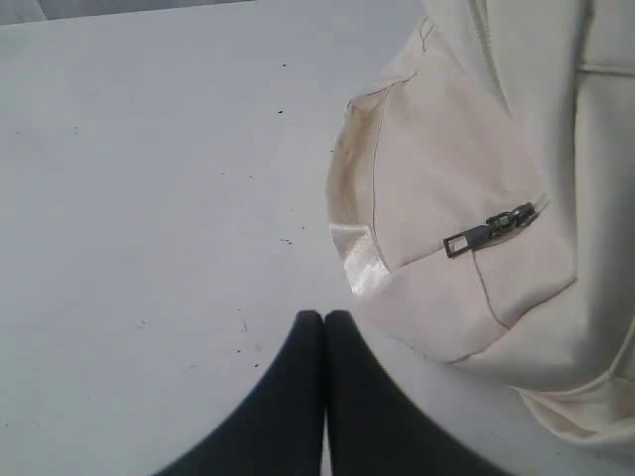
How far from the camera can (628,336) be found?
0.153m

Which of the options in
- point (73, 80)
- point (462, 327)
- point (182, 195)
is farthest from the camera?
point (73, 80)

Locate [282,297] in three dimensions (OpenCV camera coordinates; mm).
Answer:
(-19, 47, 280)

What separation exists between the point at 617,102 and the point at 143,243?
0.278 m

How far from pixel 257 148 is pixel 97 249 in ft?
0.466

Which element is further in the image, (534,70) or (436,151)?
(436,151)

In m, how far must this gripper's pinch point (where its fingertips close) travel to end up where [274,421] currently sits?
0.049

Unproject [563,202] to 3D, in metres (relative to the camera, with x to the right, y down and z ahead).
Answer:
(0.077, -0.004, 0.153)

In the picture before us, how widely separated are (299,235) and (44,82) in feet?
1.258

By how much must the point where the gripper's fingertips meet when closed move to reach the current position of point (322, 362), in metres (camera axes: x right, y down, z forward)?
(0.000, -0.005, -0.029)

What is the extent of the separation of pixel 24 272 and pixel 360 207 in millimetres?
218

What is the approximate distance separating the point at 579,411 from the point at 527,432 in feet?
0.099

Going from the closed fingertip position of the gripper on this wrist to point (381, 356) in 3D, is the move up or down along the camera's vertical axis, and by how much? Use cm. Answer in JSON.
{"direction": "down", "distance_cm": 3.9}

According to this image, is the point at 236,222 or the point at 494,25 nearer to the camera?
the point at 494,25

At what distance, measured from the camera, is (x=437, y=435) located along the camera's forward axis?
0.068 meters

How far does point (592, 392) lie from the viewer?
0.560 feet

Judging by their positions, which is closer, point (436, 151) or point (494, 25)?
point (494, 25)

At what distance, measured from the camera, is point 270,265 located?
299mm

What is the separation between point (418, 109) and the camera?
0.309 metres

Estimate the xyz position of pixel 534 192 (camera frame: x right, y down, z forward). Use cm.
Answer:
(9.2, -1.0, 20.8)

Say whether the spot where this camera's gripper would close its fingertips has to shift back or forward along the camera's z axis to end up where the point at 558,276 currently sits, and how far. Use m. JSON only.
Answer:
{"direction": "forward", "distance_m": 0.050}

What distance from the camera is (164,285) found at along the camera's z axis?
29.5cm

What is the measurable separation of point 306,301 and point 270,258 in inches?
1.67

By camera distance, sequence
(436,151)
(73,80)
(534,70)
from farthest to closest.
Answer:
1. (73,80)
2. (436,151)
3. (534,70)

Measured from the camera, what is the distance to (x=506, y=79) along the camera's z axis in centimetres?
15.7

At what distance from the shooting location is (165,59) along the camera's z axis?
1.782 feet

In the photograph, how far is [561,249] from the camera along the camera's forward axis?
0.555 ft
